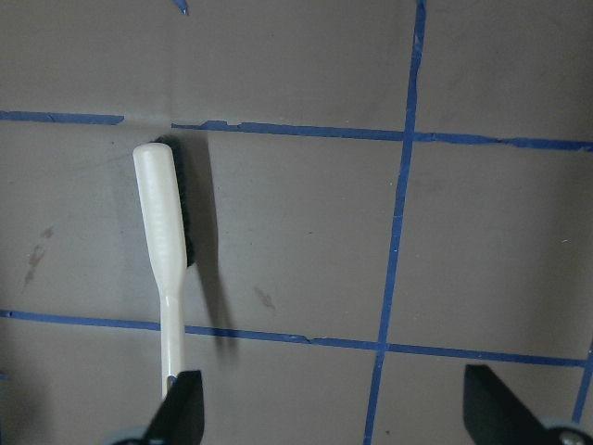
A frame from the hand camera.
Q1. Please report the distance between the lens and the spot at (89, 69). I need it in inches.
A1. 18.9 in

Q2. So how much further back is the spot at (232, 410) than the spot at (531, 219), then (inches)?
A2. 3.2 in

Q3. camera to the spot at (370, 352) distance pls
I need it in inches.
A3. 20.3 in

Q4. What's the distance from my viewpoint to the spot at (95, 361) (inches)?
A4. 21.8 in

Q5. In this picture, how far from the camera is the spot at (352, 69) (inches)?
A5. 17.9 in

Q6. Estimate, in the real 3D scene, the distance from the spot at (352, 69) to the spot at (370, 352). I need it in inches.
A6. 12.8 in

